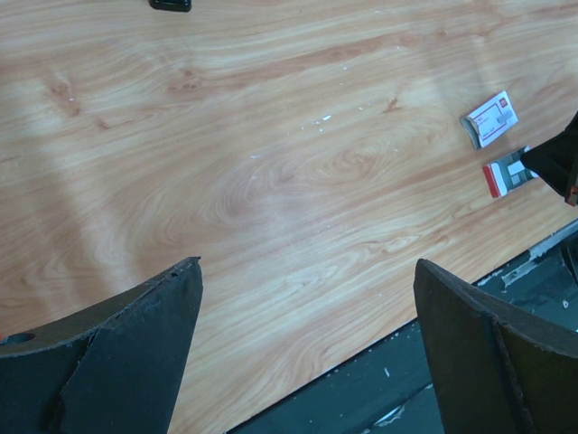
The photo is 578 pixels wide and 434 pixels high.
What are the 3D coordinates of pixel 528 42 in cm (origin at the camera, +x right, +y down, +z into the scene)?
(29.2, -21.2, 45.6)

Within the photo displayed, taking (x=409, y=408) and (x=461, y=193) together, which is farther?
(x=461, y=193)

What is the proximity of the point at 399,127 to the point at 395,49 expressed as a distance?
81 millimetres

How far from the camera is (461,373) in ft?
0.33

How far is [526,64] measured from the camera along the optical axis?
1.483ft

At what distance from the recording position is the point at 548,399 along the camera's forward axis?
0.206ft

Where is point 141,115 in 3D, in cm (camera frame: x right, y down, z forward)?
(-11.4, -7.9, 30.8)

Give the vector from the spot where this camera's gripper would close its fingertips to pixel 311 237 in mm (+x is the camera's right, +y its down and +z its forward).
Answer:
(13, -1, 199)

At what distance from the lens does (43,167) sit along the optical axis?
284 millimetres

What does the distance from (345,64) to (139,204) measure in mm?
226

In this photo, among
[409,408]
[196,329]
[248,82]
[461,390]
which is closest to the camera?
[461,390]

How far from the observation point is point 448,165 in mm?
403

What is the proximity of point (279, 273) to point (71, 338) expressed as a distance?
0.26 m

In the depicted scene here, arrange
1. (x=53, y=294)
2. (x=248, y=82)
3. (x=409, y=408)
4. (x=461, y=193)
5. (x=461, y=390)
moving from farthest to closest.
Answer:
(x=461, y=193) > (x=409, y=408) > (x=248, y=82) > (x=53, y=294) > (x=461, y=390)

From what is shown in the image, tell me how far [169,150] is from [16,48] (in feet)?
0.40

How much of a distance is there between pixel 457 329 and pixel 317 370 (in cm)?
26.1

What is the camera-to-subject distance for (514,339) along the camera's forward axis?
0.245 ft

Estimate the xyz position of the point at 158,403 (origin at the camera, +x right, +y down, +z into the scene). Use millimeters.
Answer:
(-36, 51, 108)

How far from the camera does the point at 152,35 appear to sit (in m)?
0.31

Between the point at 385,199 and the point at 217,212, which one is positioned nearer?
the point at 217,212

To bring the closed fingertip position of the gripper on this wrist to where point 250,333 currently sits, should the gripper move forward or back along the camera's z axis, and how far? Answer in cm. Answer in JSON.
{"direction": "forward", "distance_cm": 17.6}

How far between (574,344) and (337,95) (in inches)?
12.86

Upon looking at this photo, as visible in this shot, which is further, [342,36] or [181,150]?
[342,36]

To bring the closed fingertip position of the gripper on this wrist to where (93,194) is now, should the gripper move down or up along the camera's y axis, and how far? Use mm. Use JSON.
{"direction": "up", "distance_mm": 35}

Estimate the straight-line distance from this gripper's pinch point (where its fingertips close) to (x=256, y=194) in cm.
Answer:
19.2

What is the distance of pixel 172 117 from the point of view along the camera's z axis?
0.32 meters

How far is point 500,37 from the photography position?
441mm
